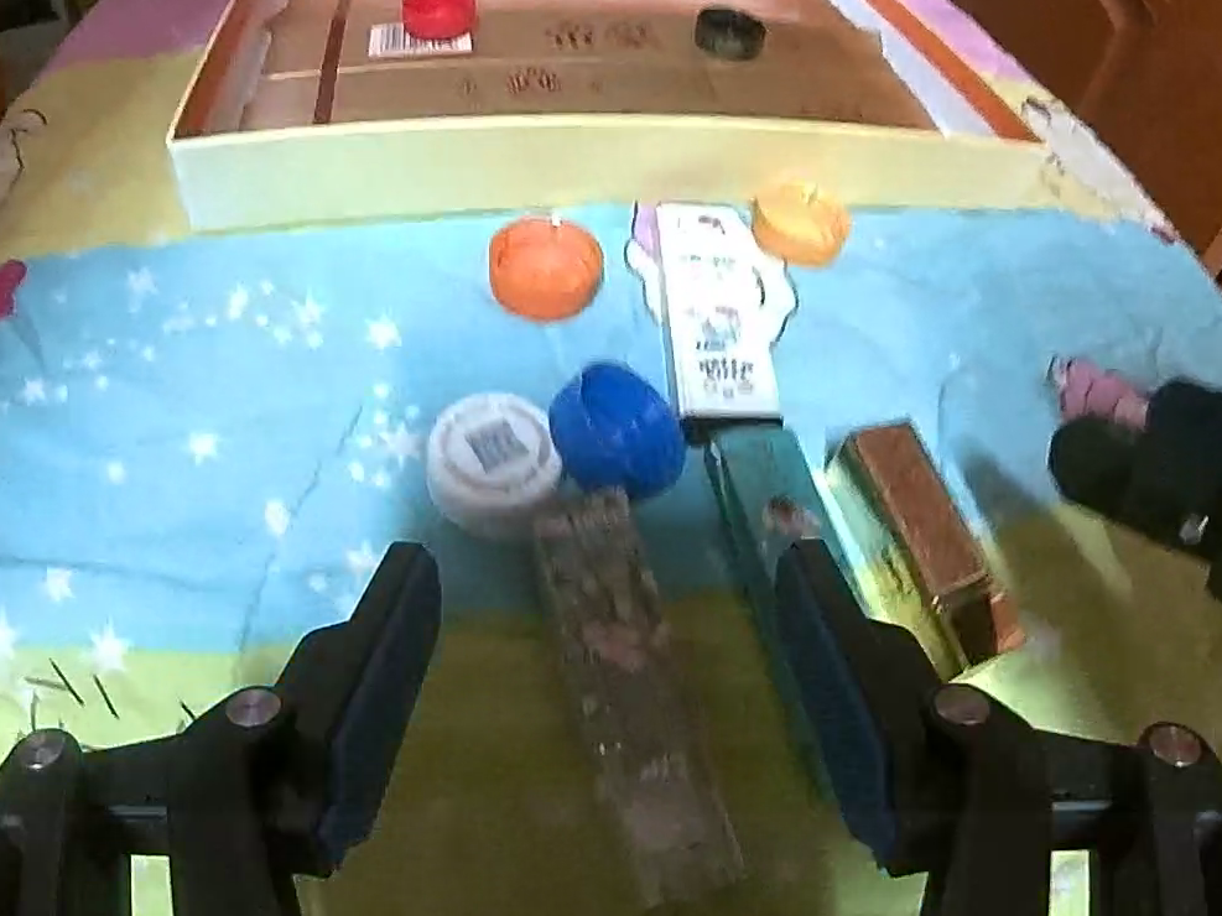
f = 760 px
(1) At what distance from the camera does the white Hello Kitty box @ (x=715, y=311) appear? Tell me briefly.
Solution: Somewhere near 19.3 centimetres.
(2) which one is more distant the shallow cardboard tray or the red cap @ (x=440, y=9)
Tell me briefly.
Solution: The red cap, it's more distant.
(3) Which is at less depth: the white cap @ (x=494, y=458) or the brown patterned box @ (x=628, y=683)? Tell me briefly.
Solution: The brown patterned box.
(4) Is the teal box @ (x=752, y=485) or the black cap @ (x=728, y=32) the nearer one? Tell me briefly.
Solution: The teal box is the nearer one.
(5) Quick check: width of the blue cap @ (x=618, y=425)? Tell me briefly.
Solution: It measures about 3.0 centimetres.
